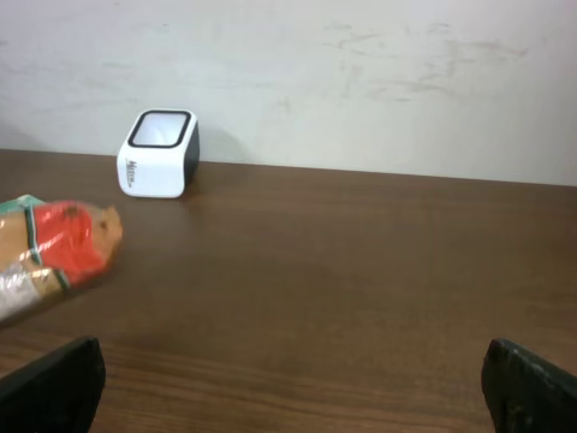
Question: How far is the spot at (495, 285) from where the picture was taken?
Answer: Roughly 0.387 m.

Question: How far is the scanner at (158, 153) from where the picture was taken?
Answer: Roughly 0.512 m.

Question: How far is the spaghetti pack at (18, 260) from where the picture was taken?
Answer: Roughly 0.300 m.

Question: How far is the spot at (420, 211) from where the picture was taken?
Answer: Roughly 0.515 m.

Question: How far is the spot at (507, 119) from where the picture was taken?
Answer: Roughly 0.554 m.

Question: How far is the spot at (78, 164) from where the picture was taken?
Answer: Roughly 0.632 m.

